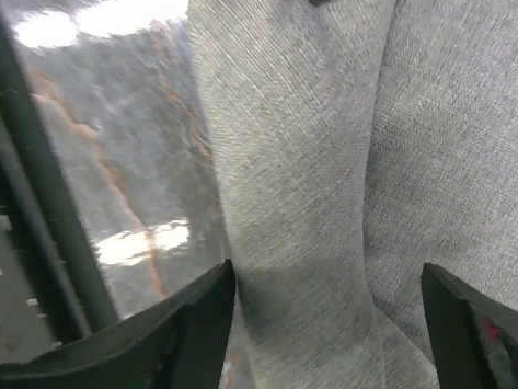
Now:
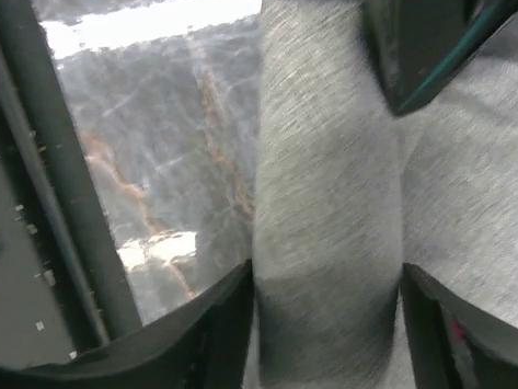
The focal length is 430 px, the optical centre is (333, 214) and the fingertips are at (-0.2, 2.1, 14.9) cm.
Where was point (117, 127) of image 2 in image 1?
[65, 64]
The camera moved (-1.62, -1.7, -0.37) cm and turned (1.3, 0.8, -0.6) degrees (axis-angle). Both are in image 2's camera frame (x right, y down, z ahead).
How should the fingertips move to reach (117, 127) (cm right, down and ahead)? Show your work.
In image 1: (65, 64)
Lens distortion: small
With the camera's turn undone = (65, 64) rotated by (-1.3, -0.8, 0.6) degrees = (60, 71)
Disparity in x = 60 - 117 = -57 px
Pixels from centre = 60 - 333 = -273 px
Depth = (focal length · move right - pixels from centre · move ahead) / disparity = (430 · (-1.62) - (-273) · (-0.37)) / (-57) = (-696.6 - 101.01) / (-57) = -797.61 / (-57) = 14.0 cm
Right of the camera = (x - centre x) · depth / focal length = (117 - 333) · 14.0 / 430 = -7.0 cm
Down from the camera = (y - centre y) · depth / focal length = (127 - 214) · 14.0 / 430 = -2.8 cm
Offset = (right, down, depth) - fingertips = (-7.0, -2.8, 14.0) - (-0.2, 2.1, 14.9) = (-6.8, -4.9, -0.9) cm
Between the fingers? no
